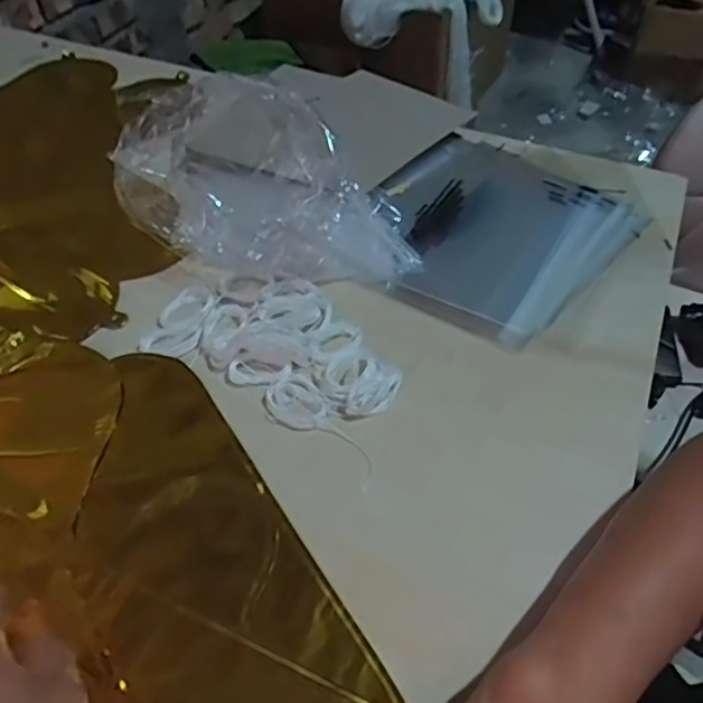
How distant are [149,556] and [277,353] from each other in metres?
0.166

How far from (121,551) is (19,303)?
0.790 ft

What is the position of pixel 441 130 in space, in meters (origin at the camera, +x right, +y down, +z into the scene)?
(0.101, -0.245, 0.709)

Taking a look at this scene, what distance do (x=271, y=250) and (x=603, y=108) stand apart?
2.188m

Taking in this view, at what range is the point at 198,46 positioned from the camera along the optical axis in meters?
1.557

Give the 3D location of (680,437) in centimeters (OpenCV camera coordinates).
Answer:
(44.2, 11.5, 82.7)

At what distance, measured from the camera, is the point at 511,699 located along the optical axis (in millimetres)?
277

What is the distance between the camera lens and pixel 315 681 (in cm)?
33.6

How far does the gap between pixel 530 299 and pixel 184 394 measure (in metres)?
0.284

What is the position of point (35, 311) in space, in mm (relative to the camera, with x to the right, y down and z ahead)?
(-248, -31, 522)

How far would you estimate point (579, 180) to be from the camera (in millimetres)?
617

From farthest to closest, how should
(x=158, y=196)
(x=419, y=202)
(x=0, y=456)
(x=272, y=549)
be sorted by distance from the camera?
(x=419, y=202) > (x=158, y=196) > (x=0, y=456) > (x=272, y=549)

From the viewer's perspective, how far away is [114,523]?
1.331 feet

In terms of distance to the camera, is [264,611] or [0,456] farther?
[0,456]

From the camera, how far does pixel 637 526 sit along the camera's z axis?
32.8 centimetres

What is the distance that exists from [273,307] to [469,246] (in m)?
0.188

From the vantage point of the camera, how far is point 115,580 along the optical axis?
0.379m

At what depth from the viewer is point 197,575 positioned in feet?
1.244

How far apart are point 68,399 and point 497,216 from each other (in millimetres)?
394

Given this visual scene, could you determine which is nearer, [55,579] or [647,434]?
[55,579]

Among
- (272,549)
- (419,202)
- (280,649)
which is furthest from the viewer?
(419,202)

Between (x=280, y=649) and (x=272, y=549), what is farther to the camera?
(x=272, y=549)

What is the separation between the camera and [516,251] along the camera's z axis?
569 mm
